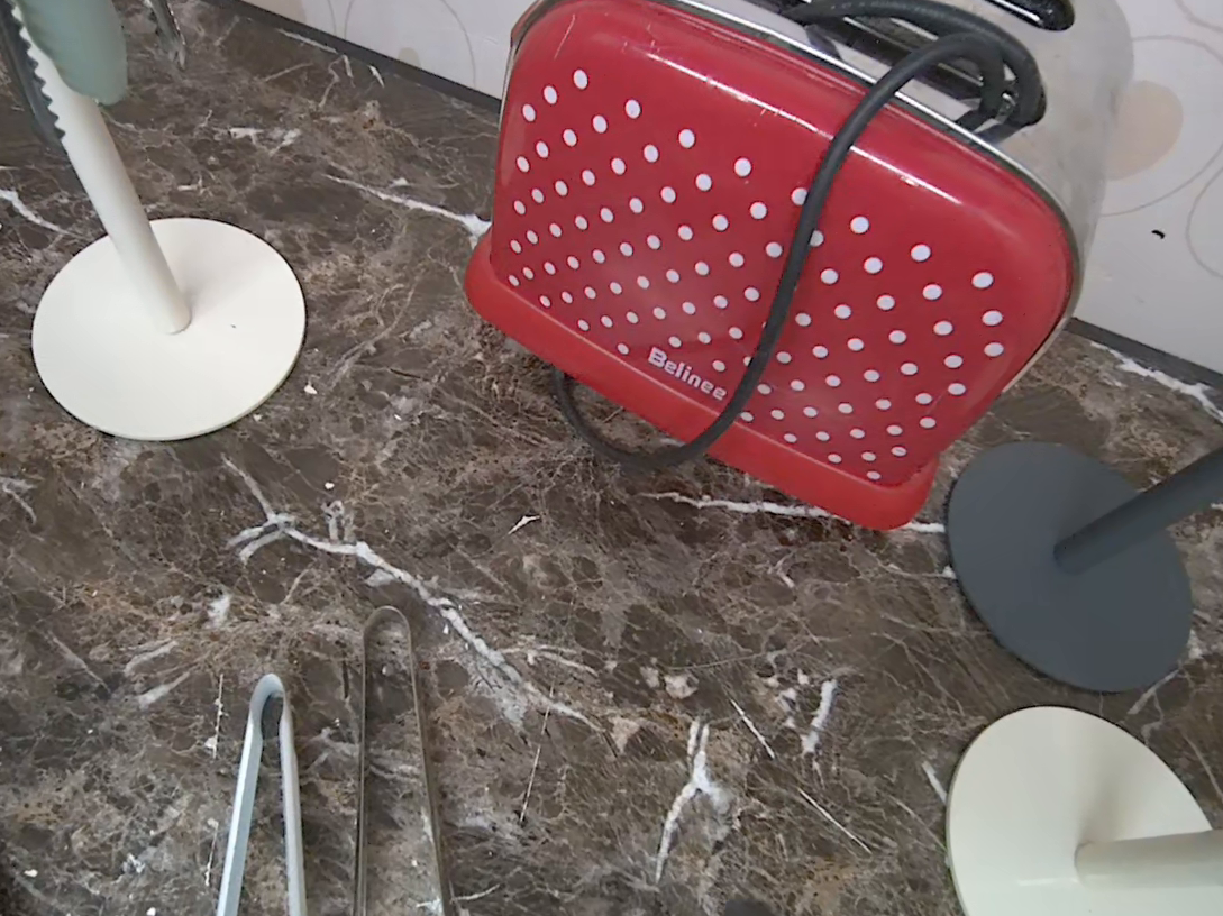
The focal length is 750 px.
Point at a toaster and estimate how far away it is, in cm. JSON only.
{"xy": [819, 344], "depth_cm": 32.6}
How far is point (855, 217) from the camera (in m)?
0.278
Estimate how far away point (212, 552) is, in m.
0.367
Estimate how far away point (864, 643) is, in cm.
38.8
